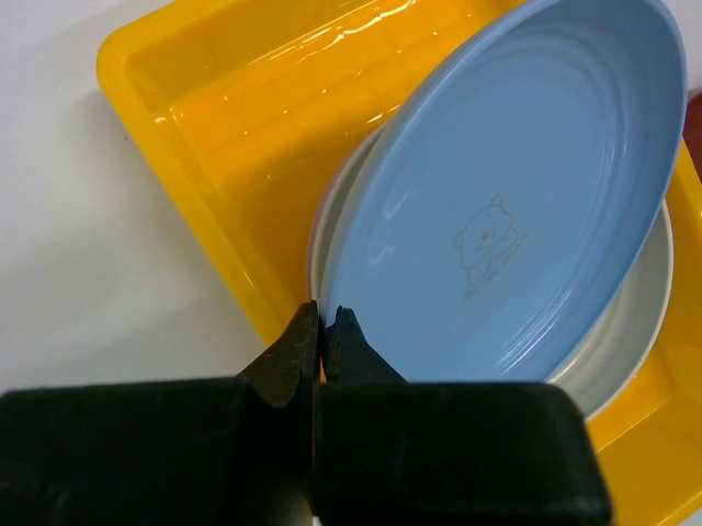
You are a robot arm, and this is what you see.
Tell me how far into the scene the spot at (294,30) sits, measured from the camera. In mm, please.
234
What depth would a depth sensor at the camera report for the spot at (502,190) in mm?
173
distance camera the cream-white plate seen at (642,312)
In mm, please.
244
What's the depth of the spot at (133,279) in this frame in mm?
240
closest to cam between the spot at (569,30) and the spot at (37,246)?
spot at (569,30)
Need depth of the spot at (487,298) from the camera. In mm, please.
200
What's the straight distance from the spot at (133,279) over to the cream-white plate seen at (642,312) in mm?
290
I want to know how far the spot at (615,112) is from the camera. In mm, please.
182
